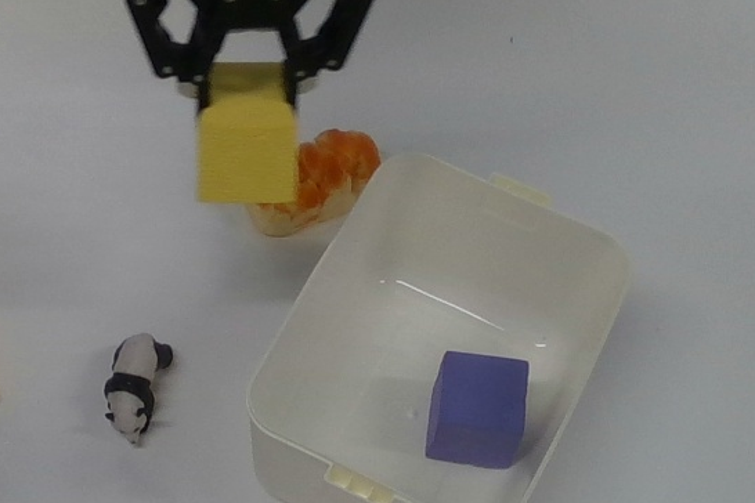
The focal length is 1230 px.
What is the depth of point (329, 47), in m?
0.702
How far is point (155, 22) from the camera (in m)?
0.676
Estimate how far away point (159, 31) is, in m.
0.681
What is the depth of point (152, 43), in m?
0.687
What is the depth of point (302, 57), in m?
0.705
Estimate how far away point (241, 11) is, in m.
0.678
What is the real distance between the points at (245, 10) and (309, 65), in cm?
5.6
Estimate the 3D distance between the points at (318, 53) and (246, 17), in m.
0.053
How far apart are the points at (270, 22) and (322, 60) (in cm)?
4.1
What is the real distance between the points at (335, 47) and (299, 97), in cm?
4.2
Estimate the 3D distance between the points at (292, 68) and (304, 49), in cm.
1.5
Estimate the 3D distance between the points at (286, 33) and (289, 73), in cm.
3.7
